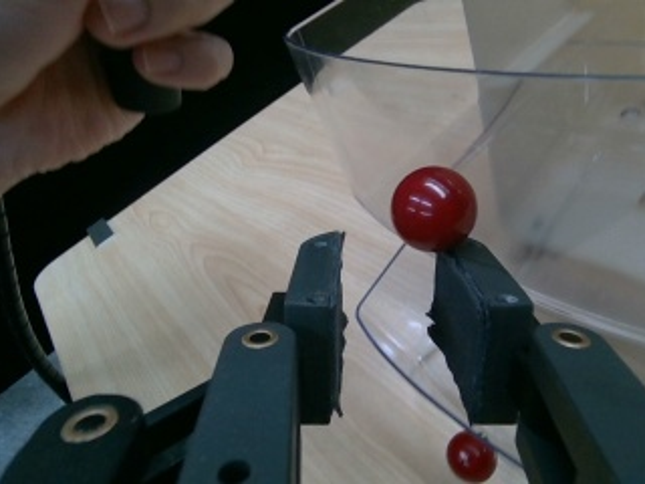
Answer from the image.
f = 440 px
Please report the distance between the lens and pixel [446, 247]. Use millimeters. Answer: Roughly 91 mm from the viewpoint.
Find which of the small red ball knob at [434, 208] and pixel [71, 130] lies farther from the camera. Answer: Pixel [71, 130] is farther.
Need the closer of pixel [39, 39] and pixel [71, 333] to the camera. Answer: That's pixel [39, 39].
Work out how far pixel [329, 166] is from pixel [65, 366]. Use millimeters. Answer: Around 252 mm, point to point.
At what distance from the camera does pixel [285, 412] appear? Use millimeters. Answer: Pixel [285, 412] sits about 55 mm away.
